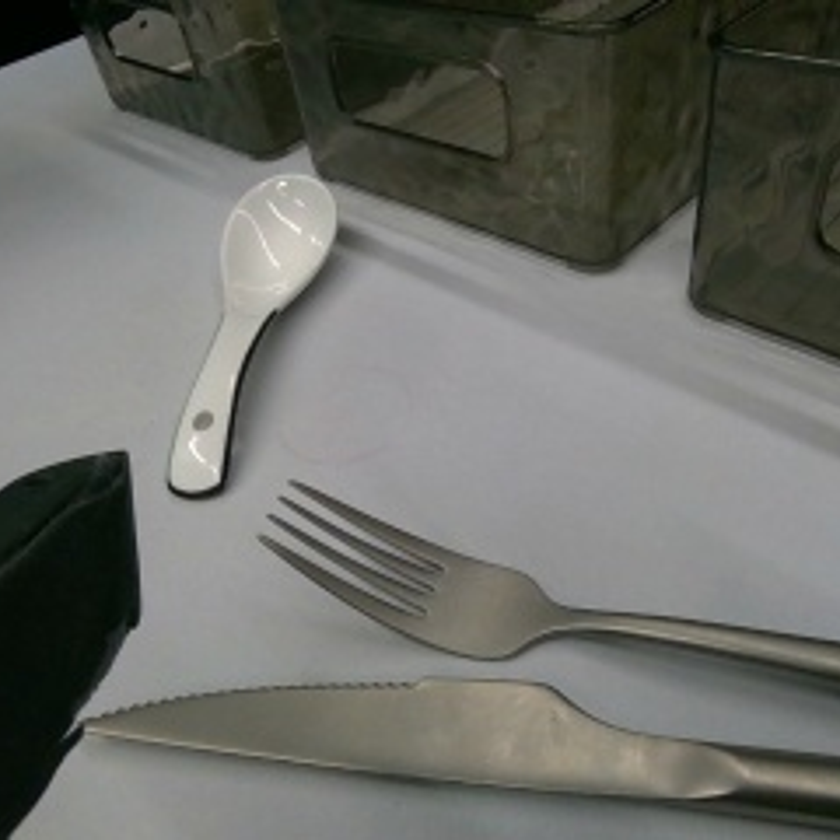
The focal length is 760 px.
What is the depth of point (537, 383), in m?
0.21
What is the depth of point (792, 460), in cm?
17.8
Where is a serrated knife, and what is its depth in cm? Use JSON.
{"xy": [495, 733], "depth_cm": 14.4}
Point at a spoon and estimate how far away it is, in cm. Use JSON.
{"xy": [281, 218], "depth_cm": 27.1}
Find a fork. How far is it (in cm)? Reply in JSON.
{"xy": [460, 603], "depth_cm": 16.6}
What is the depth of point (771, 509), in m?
0.17
